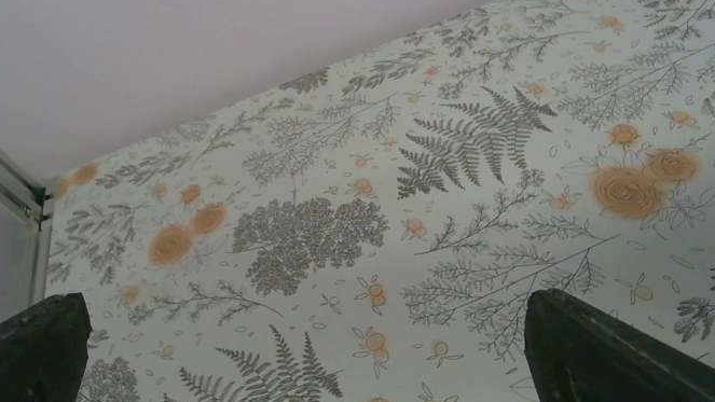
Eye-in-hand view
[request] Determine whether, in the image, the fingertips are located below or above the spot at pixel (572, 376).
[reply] The fingertips appear above the spot at pixel (572, 376) in the image.
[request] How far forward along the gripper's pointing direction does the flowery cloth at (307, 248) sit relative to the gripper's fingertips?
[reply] Projected onto the approach axis, the distance from the fingertips to the flowery cloth comes to 236 millimetres.
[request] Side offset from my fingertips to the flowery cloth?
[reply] The lateral move that lines the hand up with the flowery cloth is 5 millimetres right.
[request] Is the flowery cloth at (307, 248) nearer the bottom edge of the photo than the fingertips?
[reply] No.
